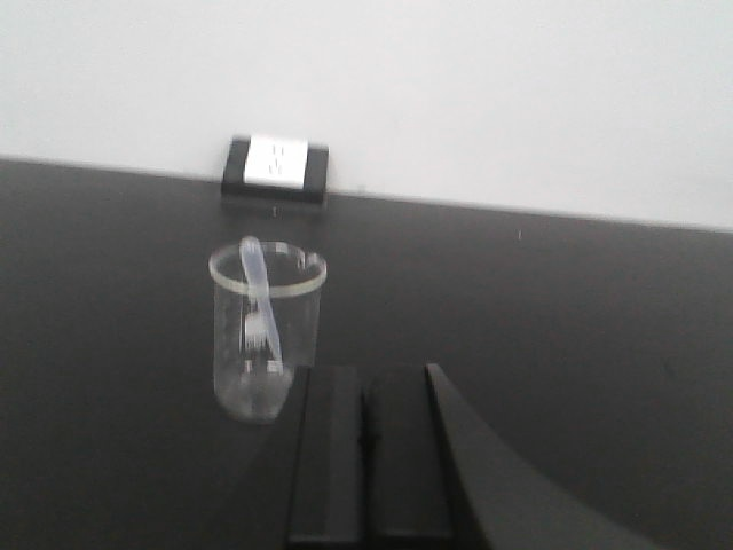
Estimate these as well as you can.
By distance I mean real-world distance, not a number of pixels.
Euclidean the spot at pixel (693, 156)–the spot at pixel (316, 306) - 0.774 m
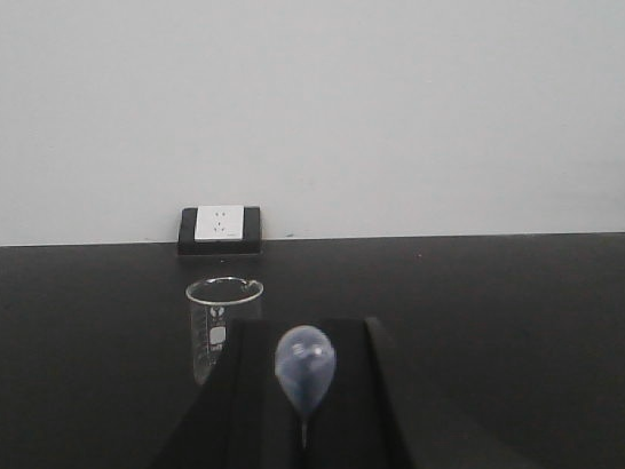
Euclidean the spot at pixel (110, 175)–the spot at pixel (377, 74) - 0.527 m
